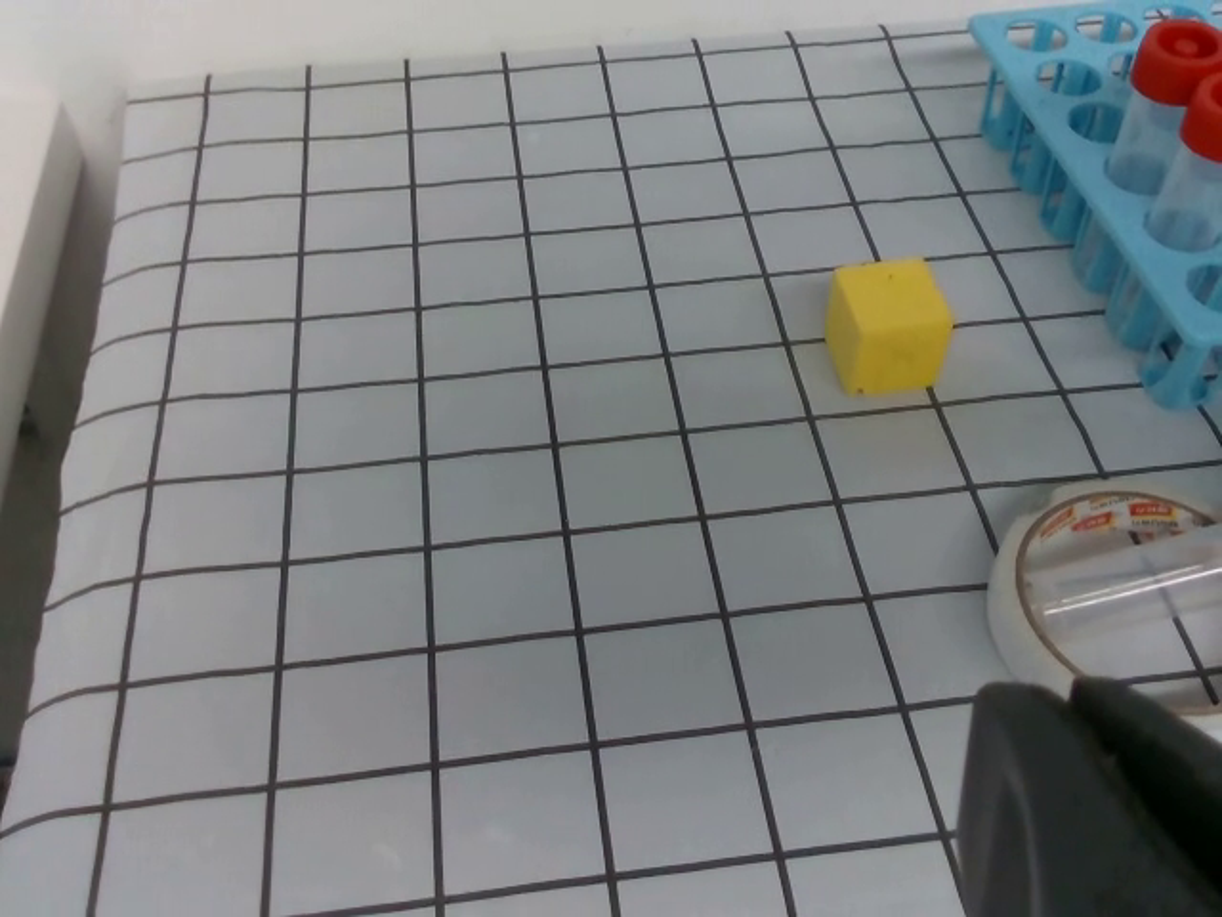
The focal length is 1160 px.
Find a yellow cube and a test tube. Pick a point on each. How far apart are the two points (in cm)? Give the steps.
Yellow cube: pixel (888, 314), depth ≈ 45.2 cm
Test tube: pixel (1186, 214), depth ≈ 42.8 cm
Offset across the image ≈ 10.8 cm
Depth offset = 45.2 - 42.8 = 2.4 cm
Total distance = √(offset across the image² + depth offset²) = √(10.8² + 2.4²) = 11.1 cm
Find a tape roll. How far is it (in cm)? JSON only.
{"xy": [1066, 526], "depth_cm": 42.3}
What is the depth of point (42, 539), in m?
0.58
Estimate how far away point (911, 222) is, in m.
0.55
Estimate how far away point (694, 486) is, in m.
0.45
